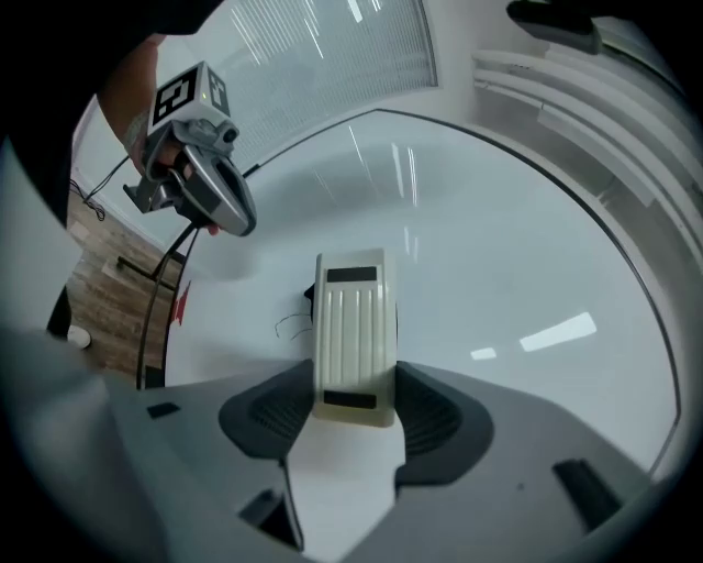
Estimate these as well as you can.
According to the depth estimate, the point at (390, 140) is 338 millimeters from the camera.
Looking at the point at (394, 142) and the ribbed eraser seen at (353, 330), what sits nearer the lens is the ribbed eraser seen at (353, 330).
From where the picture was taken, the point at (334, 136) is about 485 millimeters away.
